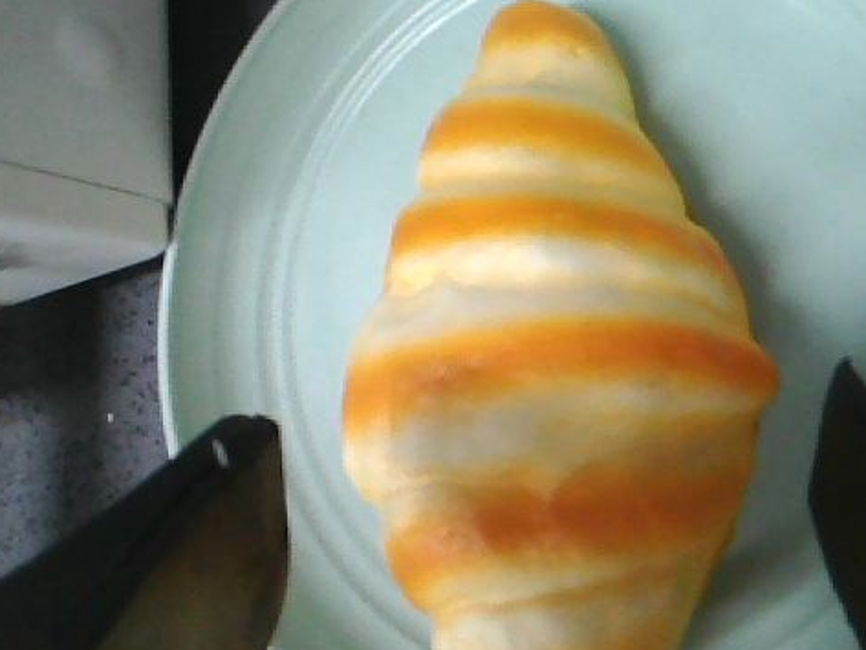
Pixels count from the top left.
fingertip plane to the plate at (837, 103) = 0.08 m
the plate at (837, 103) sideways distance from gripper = Right by 0.06 m
